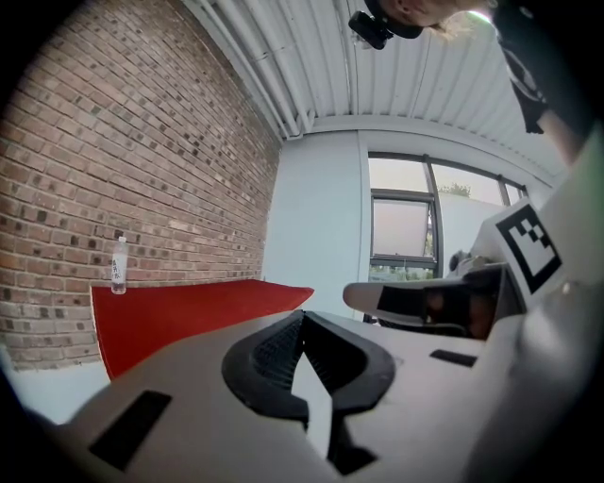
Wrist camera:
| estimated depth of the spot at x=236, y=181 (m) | 1.10 |
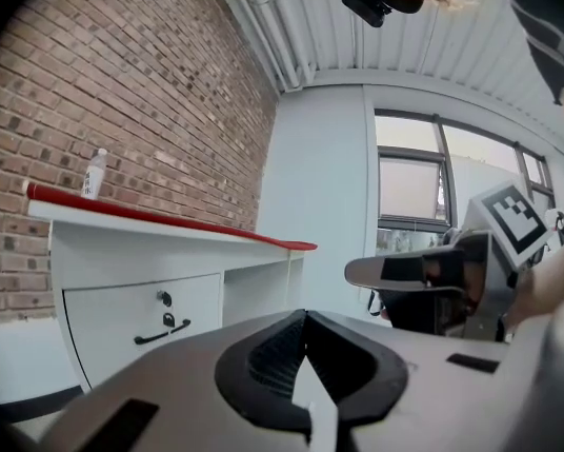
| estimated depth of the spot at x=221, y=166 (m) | 1.09 |
